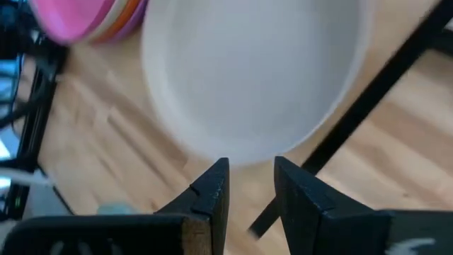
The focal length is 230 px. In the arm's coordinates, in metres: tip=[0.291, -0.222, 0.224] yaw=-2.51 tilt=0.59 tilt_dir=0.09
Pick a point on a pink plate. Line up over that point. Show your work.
Pink plate: pixel (69, 18)
Going straight down, the gripper lands at: (325, 132)
Offset right in the image ≈ -0.243 m
Offset up in the image ≈ 0.132 m
Image right, in the arm's axes = (cos(yaw), sin(yaw)) = (cos(-2.51), sin(-2.51)) = (-0.807, -0.590)
Image up, in the arm's axes = (-sin(yaw), cos(yaw)) = (0.590, -0.807)
Move = offset right × image right + offset up × image up = -0.243 × (-0.807, -0.590) + 0.132 × (0.590, -0.807) = (0.274, 0.037) m
Goal = tip + move = (0.291, -0.222) + (0.274, 0.037) = (0.565, -0.185) m
Distance to move = √(0.274² + 0.037²) = 0.276 m
Lined up to begin with (within 0.02 m)? 0.276 ≥ 0.02, so no
